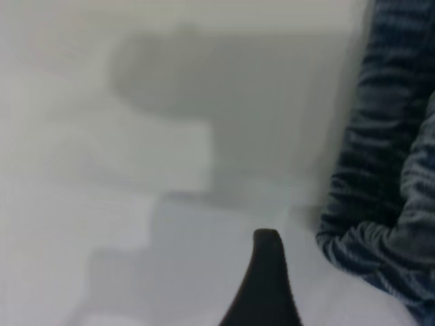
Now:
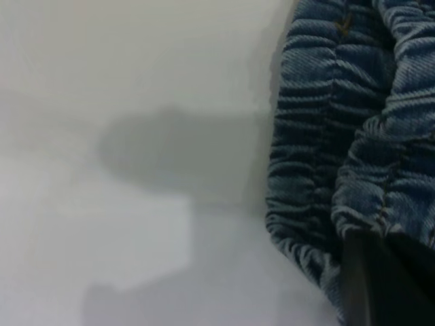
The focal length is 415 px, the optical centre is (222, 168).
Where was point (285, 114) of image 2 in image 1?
[388, 9]
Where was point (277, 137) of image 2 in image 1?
[375, 37]
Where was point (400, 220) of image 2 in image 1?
out of view
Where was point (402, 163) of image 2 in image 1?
out of view
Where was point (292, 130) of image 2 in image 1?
[396, 28]
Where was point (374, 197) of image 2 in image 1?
out of view
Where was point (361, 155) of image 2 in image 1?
out of view
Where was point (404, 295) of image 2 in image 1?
on the gripper
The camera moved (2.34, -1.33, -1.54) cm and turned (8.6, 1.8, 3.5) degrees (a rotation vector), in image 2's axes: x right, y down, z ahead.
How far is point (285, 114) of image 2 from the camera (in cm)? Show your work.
In image 1: (388, 9)
Lens distortion: small
Corrected for the turn = (388, 9) rotated by (-8.6, -1.8, -3.5) degrees = (358, 70)
Disparity in x = 358 - 285 = 73 px
Pixels from centre = 358 - 222 = 136 px
Depth = (focal length · move right - pixels from centre · move ahead) / disparity = (415 · 2.34 - 136 · (-1.54)) / 73 = (971.1 - (-209.44)) / 73 = 1180.54 / 73 = 16.2 cm
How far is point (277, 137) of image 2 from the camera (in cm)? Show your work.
In image 1: (375, 37)
Lens distortion: small
Corrected for the turn = (375, 37) rotated by (-8.6, -1.8, -3.5) degrees = (349, 96)
Disparity in x = 349 - 277 = 72 px
Pixels from centre = 349 - 222 = 127 px
Depth = (focal length · move right - pixels from centre · move ahead) / disparity = (415 · 2.34 - 127 · (-1.54)) / 72 = (971.1 - (-195.58)) / 72 = 1166.68 / 72 = 16.2 cm
